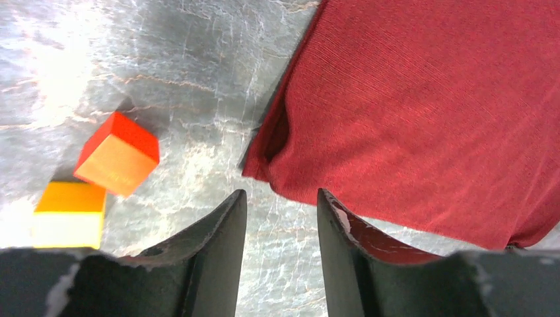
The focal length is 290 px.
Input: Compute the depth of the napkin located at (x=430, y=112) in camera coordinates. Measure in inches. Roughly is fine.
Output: 9 inches
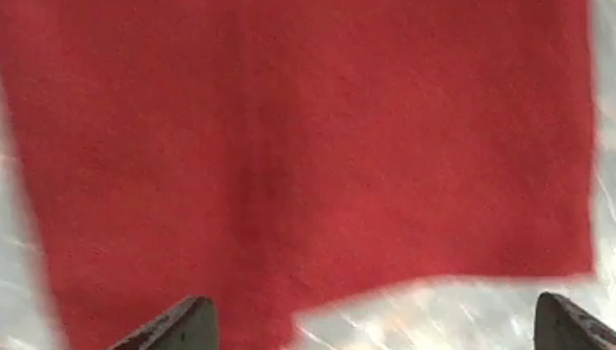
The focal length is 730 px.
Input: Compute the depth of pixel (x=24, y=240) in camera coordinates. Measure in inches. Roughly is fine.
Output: 8 inches
